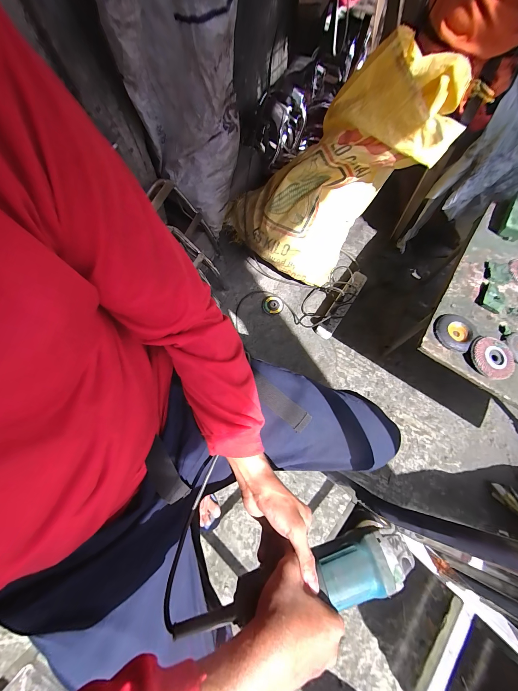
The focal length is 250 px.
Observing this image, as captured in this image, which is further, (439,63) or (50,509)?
(439,63)

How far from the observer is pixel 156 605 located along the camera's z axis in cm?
32.8

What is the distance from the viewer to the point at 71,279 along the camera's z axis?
15.5 centimetres

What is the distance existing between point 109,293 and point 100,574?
353 mm

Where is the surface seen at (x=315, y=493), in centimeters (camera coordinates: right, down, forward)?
(18.7, 49.0, 81.6)

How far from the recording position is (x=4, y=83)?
0.104 meters

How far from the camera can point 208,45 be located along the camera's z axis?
537 mm

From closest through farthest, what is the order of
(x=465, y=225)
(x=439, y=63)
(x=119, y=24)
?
(x=119, y=24)
(x=439, y=63)
(x=465, y=225)

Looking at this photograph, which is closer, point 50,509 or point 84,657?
point 50,509

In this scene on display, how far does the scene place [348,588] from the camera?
283mm

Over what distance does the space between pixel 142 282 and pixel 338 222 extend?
35.71 inches

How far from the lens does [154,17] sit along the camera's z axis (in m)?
0.508

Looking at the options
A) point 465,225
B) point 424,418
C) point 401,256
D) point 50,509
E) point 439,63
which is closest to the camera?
point 50,509

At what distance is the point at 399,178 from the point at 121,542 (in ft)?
4.500

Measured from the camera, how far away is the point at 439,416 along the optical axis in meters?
0.907

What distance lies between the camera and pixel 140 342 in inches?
12.63

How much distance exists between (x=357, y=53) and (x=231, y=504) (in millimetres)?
2247

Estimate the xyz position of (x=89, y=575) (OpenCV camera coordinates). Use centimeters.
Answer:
(-20.6, 28.0, 30.0)

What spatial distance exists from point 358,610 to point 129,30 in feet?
4.869

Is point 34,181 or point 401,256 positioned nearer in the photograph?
point 34,181

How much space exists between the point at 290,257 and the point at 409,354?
60.3 cm

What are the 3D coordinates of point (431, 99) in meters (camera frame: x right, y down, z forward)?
(0.477, -0.679, 0.678)

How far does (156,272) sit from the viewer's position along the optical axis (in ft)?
0.726
